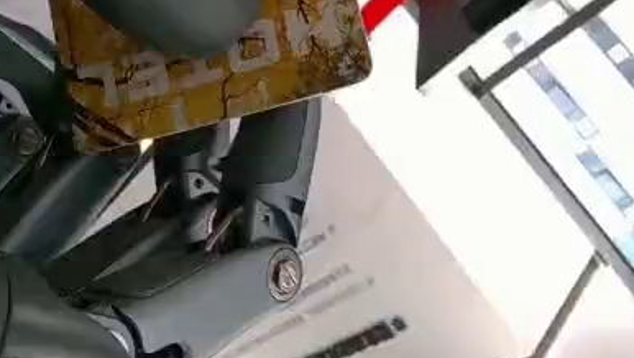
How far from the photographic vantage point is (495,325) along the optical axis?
3145 millimetres

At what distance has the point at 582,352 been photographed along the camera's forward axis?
3.322 meters

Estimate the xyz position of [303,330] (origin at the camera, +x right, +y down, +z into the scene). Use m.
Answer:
(-0.090, 0.790, 3.845)

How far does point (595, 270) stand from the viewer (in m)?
3.734

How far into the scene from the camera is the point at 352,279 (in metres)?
3.499

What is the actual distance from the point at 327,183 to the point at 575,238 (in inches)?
52.51

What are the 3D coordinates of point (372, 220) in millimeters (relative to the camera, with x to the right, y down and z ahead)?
(234, 182, 3296)

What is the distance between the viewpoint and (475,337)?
3.227m

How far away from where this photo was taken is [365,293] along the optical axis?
3.485m

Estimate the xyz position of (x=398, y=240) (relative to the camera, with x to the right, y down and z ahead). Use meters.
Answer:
(0.345, 0.265, 3.254)

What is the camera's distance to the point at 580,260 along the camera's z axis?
12.149ft

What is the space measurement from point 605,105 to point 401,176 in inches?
54.43

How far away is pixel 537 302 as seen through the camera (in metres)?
3.322

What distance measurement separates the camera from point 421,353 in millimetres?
3435
